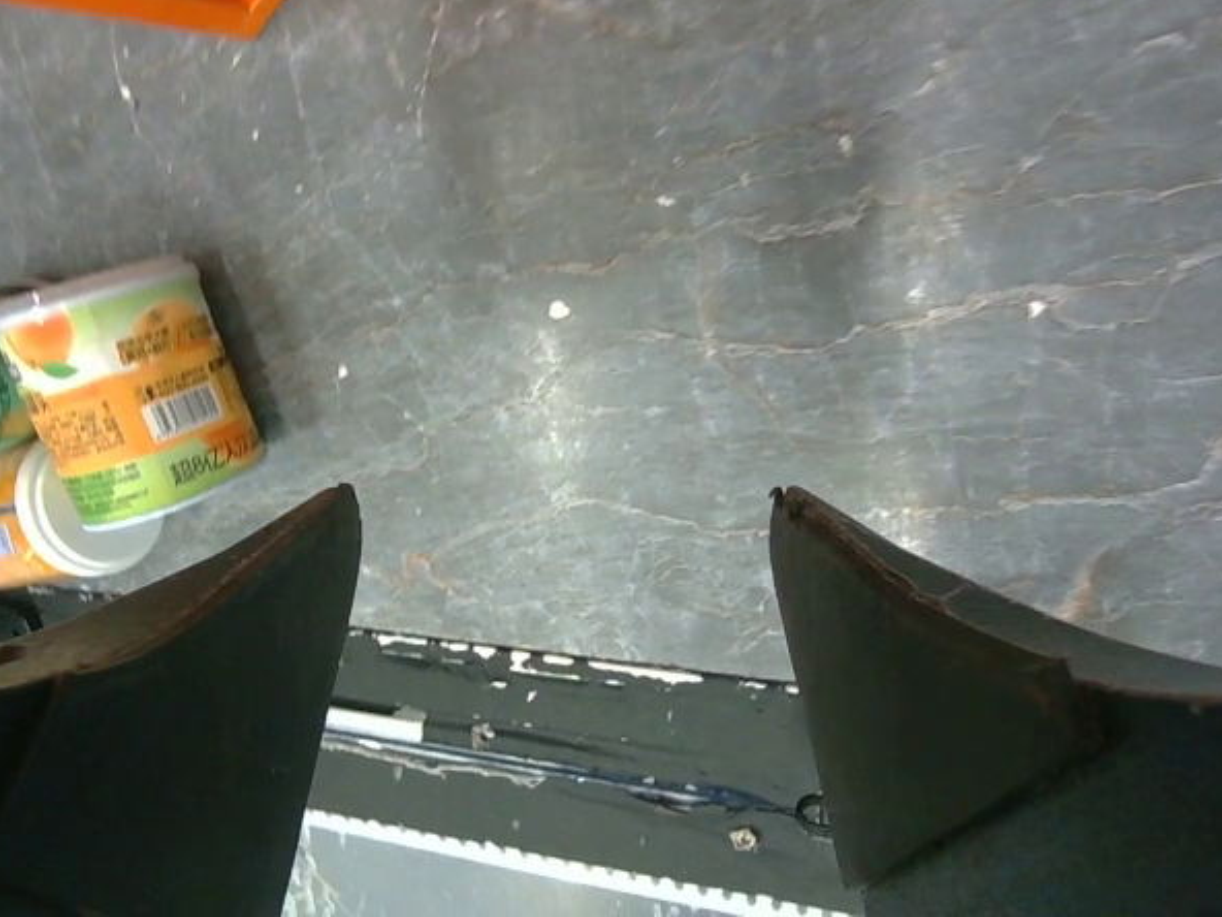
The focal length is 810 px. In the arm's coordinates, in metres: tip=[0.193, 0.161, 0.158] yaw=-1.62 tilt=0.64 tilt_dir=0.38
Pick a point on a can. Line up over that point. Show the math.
Can: at (133, 399)
Going straight down, the gripper lands at: (689, 346)
Gap right in the picture ≈ -0.186 m
Gap up in the picture ≈ -0.018 m
Picture right, in the arm's axes = (cos(yaw), sin(yaw)) = (cos(-1.62), sin(-1.62)) = (-0.049, -0.999)
Picture up, in the arm's axes = (-sin(yaw), cos(yaw)) = (0.999, -0.049)
Move = gap right × picture right + gap up × picture up = -0.186 × (-0.049, -0.999) + (-0.018) × (0.999, -0.049) = (-0.009, 0.187) m
Target = tip + move = (0.193, 0.161) + (-0.009, 0.187) = (0.184, 0.348) m
Length of the move = √((-0.009)² + 0.187²) = 0.187 m
Already lined up (within 0.02 m)? 0.187 ≥ 0.02, so no
